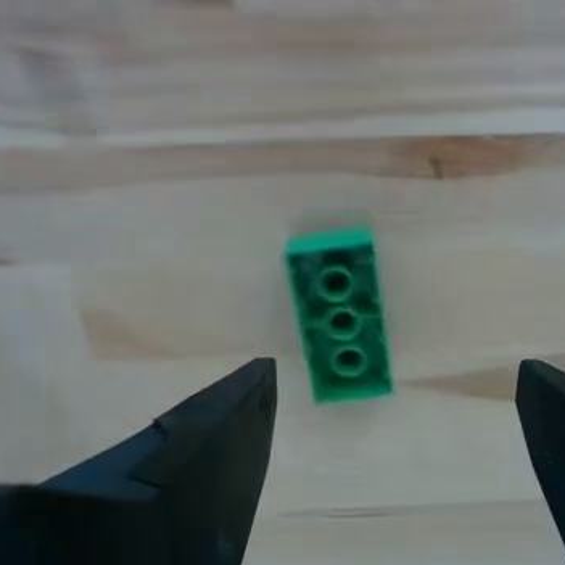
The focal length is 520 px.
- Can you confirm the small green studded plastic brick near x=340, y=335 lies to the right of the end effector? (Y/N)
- N
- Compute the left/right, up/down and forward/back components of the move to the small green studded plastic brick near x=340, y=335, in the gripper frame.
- 0.017 metres to the left, 0.029 metres down, 0.089 metres forward
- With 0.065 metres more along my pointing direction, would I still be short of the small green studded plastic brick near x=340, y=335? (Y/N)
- Y
